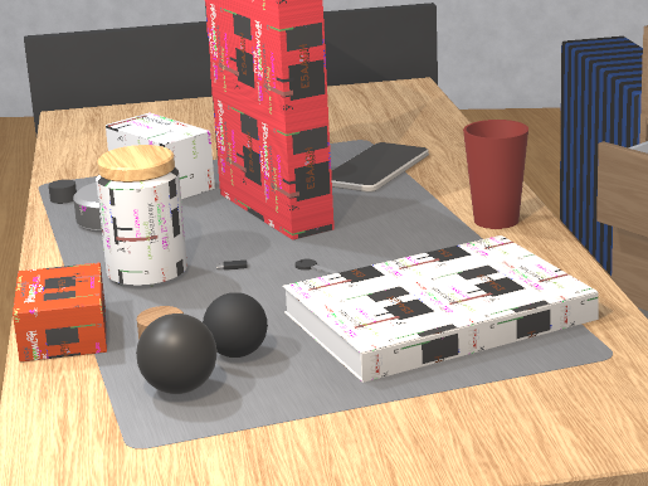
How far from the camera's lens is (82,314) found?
4.008ft

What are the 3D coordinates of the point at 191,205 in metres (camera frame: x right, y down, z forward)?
(-0.151, -0.043, 1.584)

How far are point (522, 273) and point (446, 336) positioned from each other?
141 mm

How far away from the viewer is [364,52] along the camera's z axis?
2026 mm

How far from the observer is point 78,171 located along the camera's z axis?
1.72 metres

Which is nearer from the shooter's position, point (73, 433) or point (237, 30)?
point (73, 433)

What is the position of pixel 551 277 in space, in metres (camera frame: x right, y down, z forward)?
(0.210, 0.032, 1.276)

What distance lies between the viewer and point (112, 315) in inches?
51.69

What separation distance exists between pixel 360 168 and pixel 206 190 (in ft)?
0.61

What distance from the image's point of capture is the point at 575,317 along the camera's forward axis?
1.24 m

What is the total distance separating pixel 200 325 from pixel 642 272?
1332mm

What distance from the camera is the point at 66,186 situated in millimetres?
1608

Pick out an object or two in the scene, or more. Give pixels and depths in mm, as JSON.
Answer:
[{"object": "phone", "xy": [376, 166], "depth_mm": 1655}, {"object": "jar", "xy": [141, 215], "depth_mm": 1336}, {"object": "box", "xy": [269, 82], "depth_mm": 1431}]

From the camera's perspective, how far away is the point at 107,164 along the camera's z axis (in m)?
1.33

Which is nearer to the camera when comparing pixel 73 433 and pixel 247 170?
pixel 73 433

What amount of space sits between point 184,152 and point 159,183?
260 millimetres

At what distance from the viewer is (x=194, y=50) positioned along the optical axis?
1986 millimetres

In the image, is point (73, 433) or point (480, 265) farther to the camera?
point (480, 265)
